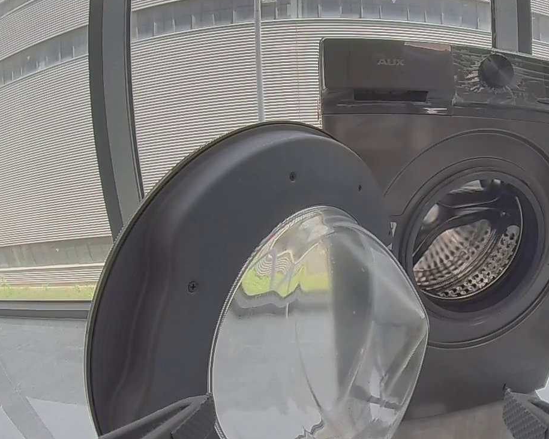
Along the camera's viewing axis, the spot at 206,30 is 106.9 centimeters out.
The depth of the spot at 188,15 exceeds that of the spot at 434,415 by 45.1 centimeters.
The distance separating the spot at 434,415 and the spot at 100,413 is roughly 75.1 centimeters.
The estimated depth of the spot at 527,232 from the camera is 49.8 centimeters.
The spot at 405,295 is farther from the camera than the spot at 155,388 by 13.7 centimeters.
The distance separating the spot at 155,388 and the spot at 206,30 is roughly 119.7 centimeters.
